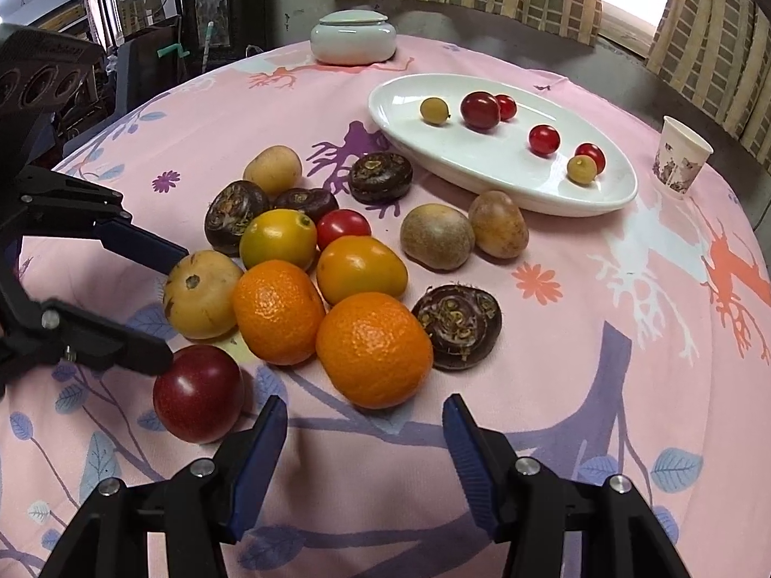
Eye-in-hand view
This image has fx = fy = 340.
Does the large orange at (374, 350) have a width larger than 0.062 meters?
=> No.
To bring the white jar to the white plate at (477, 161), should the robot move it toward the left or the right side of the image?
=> Right.
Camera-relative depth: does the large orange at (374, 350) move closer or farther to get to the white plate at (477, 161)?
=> Farther.
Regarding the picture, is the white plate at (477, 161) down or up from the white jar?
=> Down.
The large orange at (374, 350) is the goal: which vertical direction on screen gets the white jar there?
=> Down.
